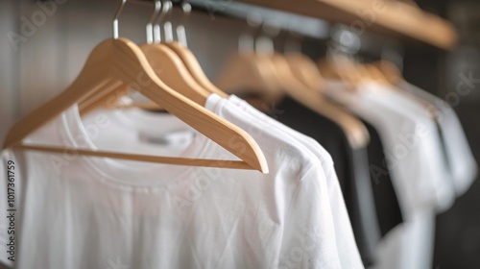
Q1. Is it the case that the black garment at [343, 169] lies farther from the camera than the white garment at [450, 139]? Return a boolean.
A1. false

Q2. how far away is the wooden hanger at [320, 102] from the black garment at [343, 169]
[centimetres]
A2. approximately 19.3 cm

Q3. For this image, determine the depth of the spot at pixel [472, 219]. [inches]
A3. approximately 101.8 in

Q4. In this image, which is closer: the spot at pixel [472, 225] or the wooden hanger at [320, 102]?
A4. the wooden hanger at [320, 102]

